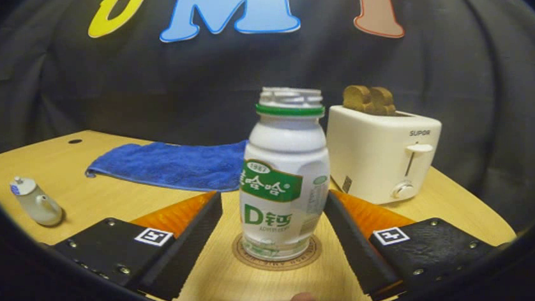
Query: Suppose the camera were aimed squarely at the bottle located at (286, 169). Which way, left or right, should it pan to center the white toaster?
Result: right
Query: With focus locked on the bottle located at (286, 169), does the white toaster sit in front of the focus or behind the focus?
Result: behind the focus
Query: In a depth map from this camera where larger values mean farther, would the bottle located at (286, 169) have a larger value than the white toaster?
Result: no
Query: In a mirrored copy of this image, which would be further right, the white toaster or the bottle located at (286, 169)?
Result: the bottle
